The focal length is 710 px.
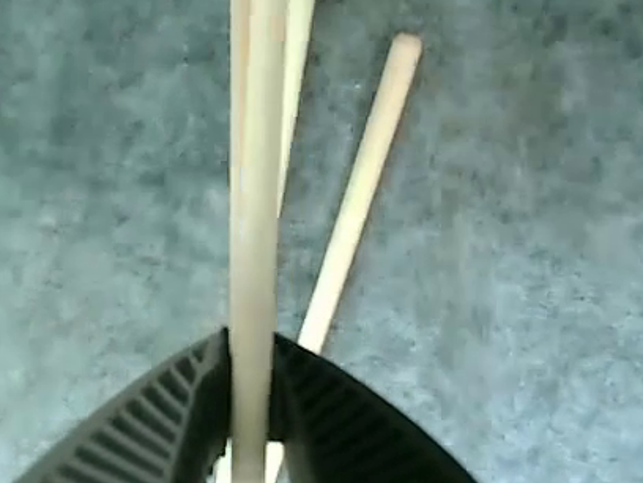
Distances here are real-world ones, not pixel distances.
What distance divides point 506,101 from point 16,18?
0.108m

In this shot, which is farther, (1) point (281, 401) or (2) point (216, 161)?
(2) point (216, 161)

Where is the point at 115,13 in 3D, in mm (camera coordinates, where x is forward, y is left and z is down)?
(154, 45, -49)

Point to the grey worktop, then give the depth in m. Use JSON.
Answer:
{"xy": [599, 261], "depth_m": 0.167}

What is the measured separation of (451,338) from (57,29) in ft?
0.380

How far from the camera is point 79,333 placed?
182 millimetres

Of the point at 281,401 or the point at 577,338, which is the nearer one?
the point at 281,401

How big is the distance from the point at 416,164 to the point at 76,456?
0.096 meters

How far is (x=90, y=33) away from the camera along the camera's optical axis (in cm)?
15.6

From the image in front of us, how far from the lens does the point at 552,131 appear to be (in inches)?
6.18

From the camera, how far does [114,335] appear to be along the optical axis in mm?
182

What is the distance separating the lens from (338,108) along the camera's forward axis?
15.7 centimetres

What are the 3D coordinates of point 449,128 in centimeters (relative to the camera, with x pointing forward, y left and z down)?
(15.7, -2.8, -2.5)

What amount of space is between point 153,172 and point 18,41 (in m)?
0.040

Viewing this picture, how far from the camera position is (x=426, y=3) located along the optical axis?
0.149 m

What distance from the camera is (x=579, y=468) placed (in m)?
0.188

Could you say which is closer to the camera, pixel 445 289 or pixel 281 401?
pixel 281 401

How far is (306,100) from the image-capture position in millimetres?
158
